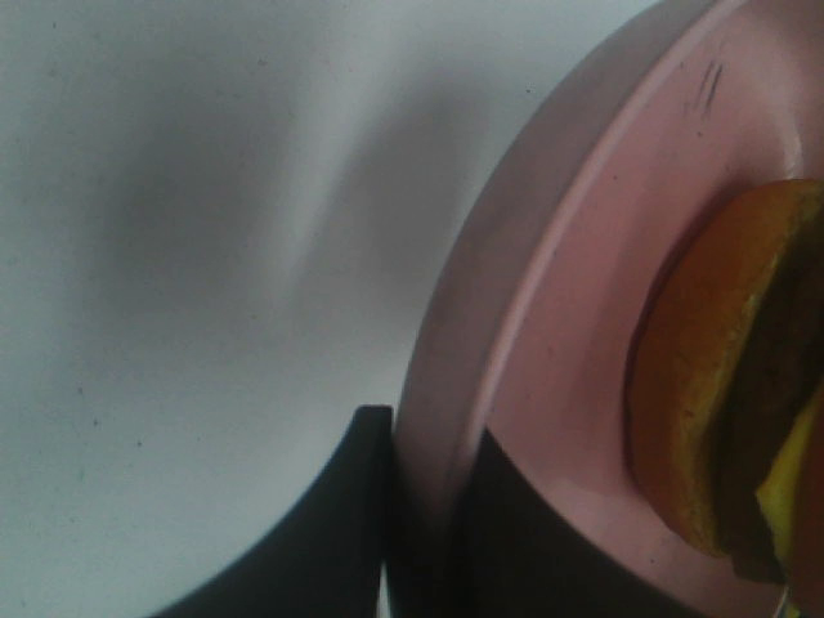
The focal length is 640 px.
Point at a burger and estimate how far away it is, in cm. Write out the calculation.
Position in the image: (702, 386)
Opposite edges: (724, 207), (724, 555)
Apparent size = 555 - 207 = 348 px
True size ≈ 8.3 cm
Depth = focal length * true size / apparent size = 640 * 8.3 / 348 = 15.3 cm
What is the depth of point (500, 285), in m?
0.086
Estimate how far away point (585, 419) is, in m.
0.155
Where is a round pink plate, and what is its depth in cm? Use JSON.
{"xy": [578, 258], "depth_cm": 14.2}
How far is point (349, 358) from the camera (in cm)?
24.1
